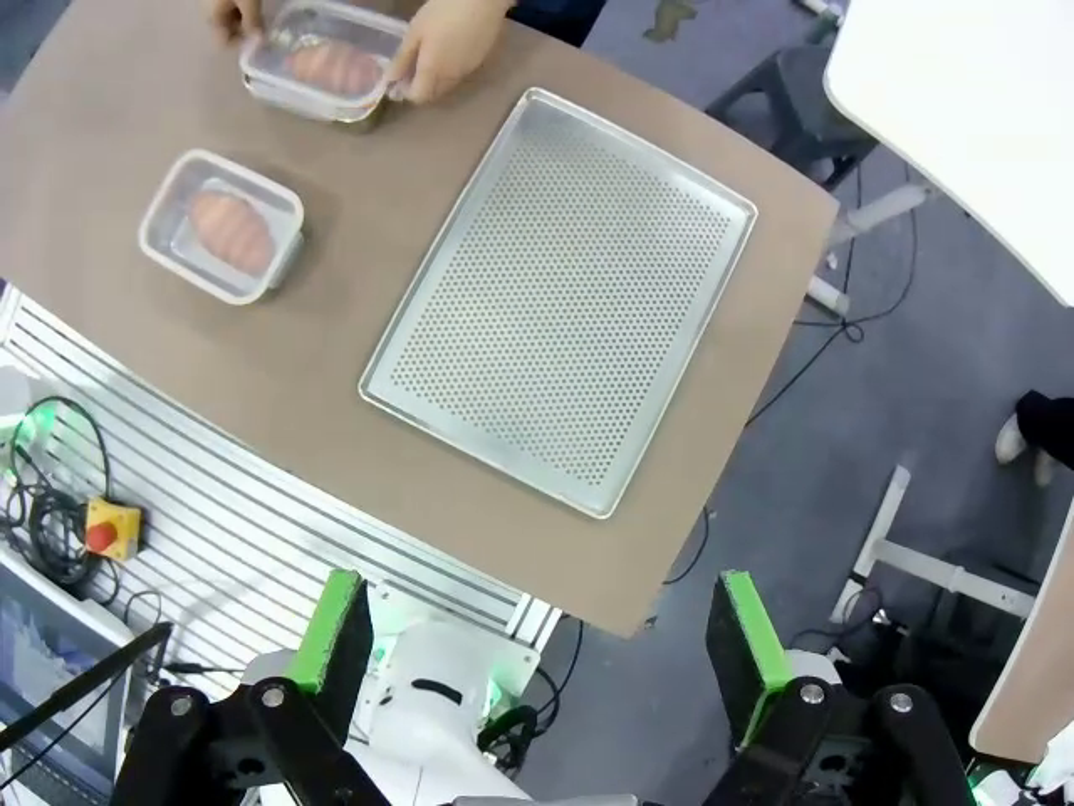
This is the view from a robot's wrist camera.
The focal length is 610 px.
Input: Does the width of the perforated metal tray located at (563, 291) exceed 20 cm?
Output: Yes
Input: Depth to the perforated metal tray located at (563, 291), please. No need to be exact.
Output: ~65 cm
